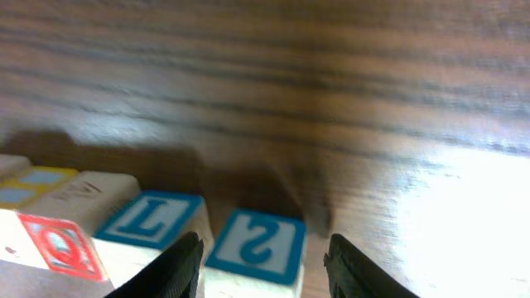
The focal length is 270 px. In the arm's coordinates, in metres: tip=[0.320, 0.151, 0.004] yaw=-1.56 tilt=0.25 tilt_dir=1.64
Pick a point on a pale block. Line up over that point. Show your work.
Pale block: at (254, 267)
Going straight down, the gripper lands at: (262, 246)
Error right in the image ≈ 0.001 m
Error up in the image ≈ 0.002 m
Image right, in the arm's axes = (cos(yaw), sin(yaw)) = (cos(-1.56), sin(-1.56)) = (0.011, -1.000)
Image up, in the arm's axes = (-sin(yaw), cos(yaw)) = (1.000, 0.011)
Move = error right * image right + error up * image up = 0.001 * (0.011, -1.000) + 0.002 * (1.000, 0.011) = (0.002, -0.001) m
New position = tip + move = (0.320, 0.151) + (0.002, -0.001) = (0.322, 0.150) m
Length of the move = sqrt(0.002^2 + (-0.001)^2) = 0.002 m
Lined up already (within 0.02 m)? 0.002 < 0.02, so yes
